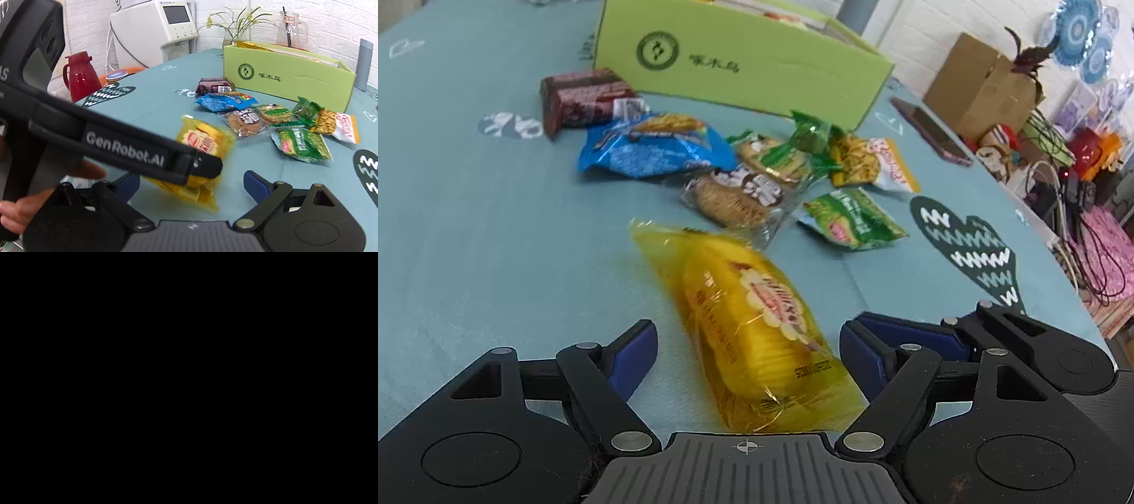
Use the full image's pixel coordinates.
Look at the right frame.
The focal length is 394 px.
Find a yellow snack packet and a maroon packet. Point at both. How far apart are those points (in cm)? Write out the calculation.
Yellow snack packet: at (760, 321), depth ≈ 12.9 cm
Maroon packet: at (581, 99), depth ≈ 23.0 cm
Gap across the image ≈ 16.4 cm
Depth gap = 23.0 − 12.9 = 10.1 cm
Straight-line distance = √(gap across the image² + depth gap²) = √(16.4² + 10.1²) = 19.3 cm
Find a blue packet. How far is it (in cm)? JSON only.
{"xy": [660, 147], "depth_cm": 22.2}
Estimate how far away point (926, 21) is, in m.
0.774
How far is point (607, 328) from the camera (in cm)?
16.3
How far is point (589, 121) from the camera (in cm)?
24.3
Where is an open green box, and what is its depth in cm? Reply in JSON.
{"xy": [744, 57], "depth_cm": 31.3}
